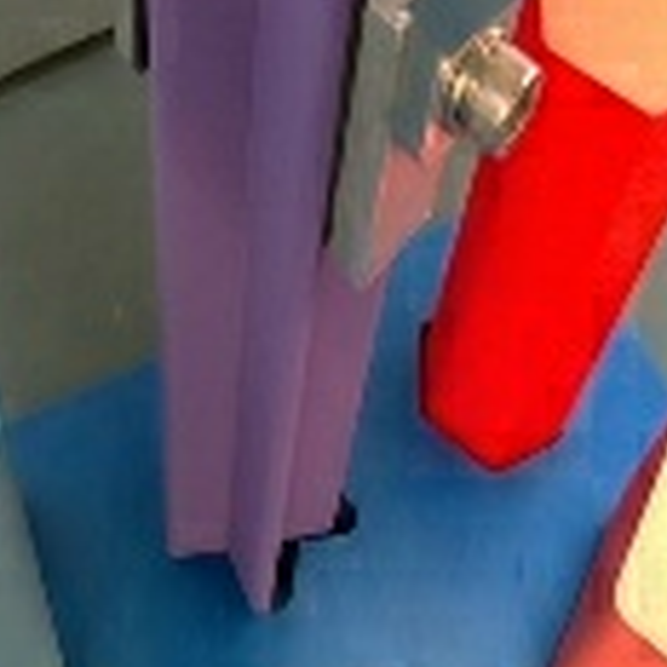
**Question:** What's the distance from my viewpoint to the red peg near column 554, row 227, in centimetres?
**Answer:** That's 19.2 cm.

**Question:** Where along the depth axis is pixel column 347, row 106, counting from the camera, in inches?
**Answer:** Looks like 5.2 in.

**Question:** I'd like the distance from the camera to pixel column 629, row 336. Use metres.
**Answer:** Depth: 0.276 m.

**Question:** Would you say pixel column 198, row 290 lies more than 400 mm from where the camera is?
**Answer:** No.

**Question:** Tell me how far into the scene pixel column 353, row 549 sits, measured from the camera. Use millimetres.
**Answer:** Around 234 mm.

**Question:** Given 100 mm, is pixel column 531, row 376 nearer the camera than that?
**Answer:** No.

